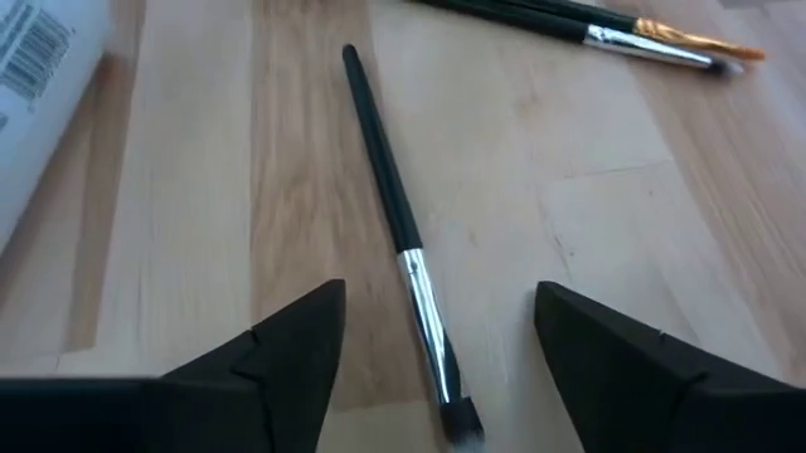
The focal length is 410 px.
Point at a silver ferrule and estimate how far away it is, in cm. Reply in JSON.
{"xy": [606, 38], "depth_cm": 15.0}
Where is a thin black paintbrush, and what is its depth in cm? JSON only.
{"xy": [462, 428], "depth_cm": 10.0}
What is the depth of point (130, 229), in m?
0.12
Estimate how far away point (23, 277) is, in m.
0.12
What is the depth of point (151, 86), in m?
0.15
